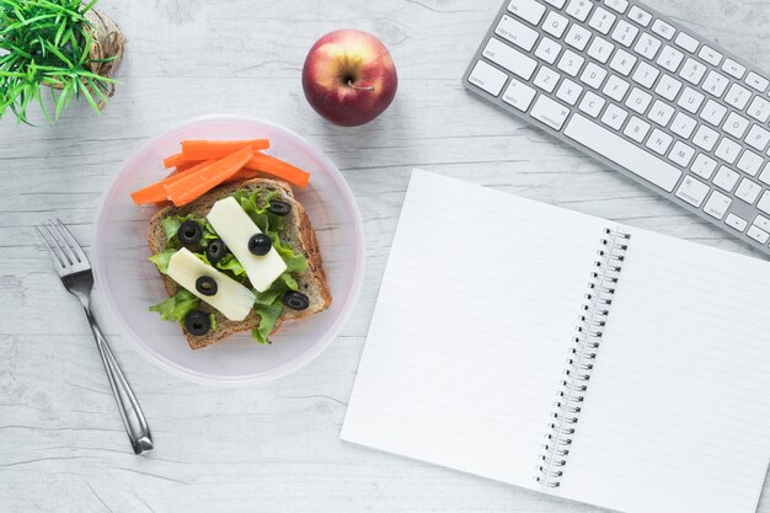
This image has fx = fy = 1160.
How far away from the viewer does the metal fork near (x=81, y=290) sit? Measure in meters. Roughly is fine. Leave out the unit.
0.87
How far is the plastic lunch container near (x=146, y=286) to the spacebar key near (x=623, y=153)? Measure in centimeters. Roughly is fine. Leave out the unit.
37
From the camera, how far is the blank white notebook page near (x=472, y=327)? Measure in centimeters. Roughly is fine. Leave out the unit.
88
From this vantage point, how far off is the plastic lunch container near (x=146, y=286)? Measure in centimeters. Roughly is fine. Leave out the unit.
87
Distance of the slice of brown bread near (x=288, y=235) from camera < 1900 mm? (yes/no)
Yes.
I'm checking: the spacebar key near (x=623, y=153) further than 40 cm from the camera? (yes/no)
Yes.
